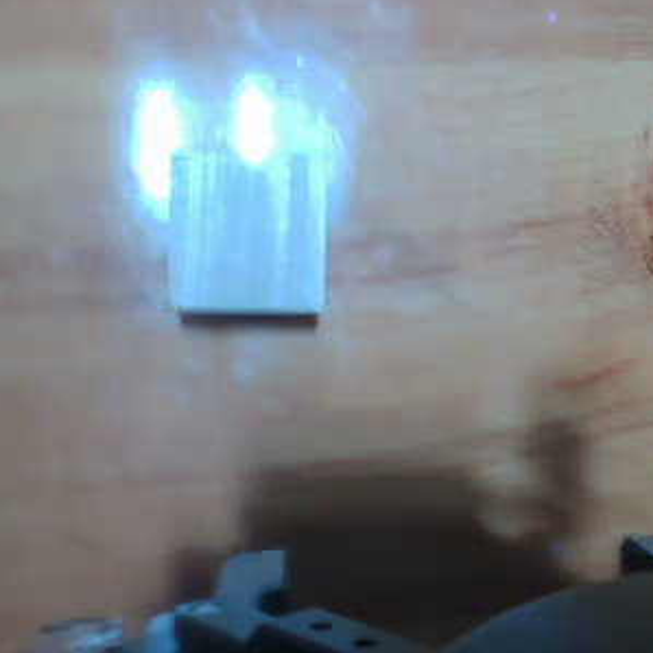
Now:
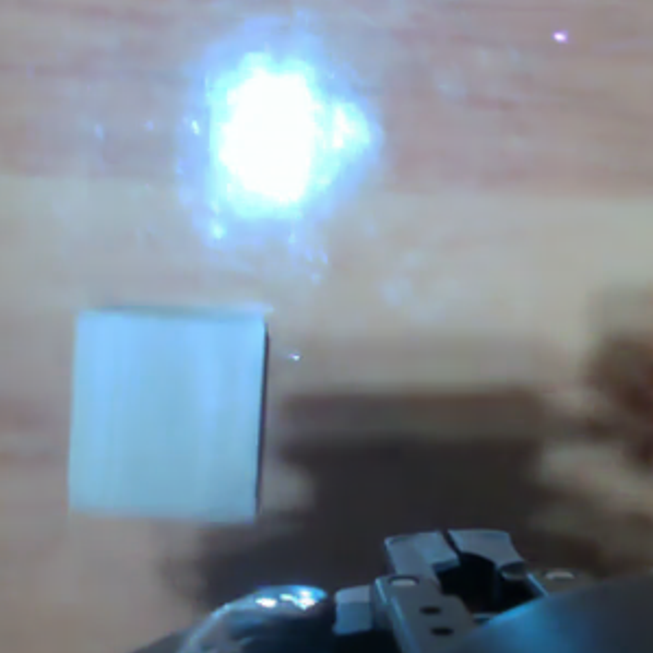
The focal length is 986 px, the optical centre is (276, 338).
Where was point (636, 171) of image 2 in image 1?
[628, 35]
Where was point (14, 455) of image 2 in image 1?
[108, 301]
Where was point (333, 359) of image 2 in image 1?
[378, 207]
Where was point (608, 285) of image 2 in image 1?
[609, 133]
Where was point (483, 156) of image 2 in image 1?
[498, 28]
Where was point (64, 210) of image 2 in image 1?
[144, 89]
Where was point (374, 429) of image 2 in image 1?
[416, 265]
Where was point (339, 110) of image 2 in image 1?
out of view
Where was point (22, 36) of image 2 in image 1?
out of view
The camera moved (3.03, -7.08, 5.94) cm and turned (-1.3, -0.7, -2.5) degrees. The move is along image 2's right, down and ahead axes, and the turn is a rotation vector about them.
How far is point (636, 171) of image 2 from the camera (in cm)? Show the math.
Same point in image 1: (628, 35)
Lens distortion: small
Corrected for the turn = (628, 35) rotated by (1.3, 0.7, 2.5) degrees = (658, 25)
Disparity in y = 25 - 171 = -146 px
Pixels from centre = 25 - 338 = -313 px
Depth = (focal length * move down - pixels from centre * move ahead) / disparity = (986 * (-7.08) - (-313) * 5.94) / (-146) = (-6980.88 - (-1859.22)) / (-146) = -5121.66 / (-146) = 35.1 cm
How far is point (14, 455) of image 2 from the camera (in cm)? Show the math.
Same point in image 1: (108, 301)
Lens distortion: small
Corrected for the turn = (108, 301) rotated by (1.3, 0.7, 2.5) degrees = (122, 272)
Disparity in y = 272 - 455 = -183 px
Pixels from centre = 272 - 338 = -66 px
Depth = (focal length * move down - pixels from centre * move ahead) / disparity = (986 * (-7.08) - (-66) * 5.94) / (-183) = (-6980.88 - (-392.04)) / (-183) = -6588.84 / (-183) = 36.0 cm
